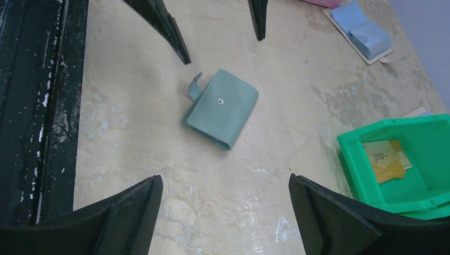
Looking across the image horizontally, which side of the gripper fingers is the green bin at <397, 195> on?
right

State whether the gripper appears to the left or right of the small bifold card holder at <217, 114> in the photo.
right

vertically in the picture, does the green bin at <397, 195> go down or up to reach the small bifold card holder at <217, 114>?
up

